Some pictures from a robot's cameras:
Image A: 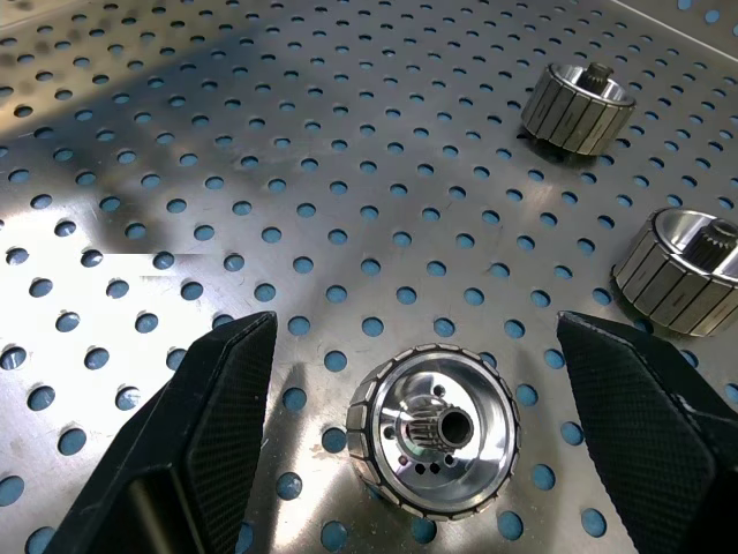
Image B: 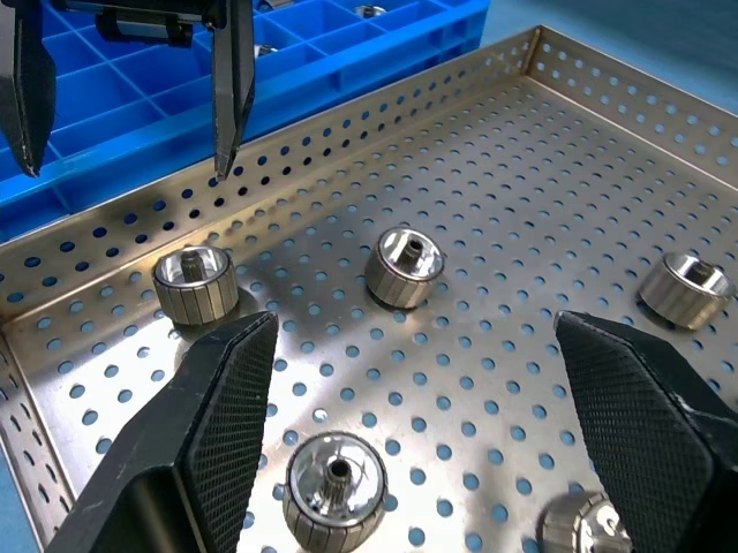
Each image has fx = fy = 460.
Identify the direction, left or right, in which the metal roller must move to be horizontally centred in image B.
right
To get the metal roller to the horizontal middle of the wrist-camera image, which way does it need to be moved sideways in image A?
left
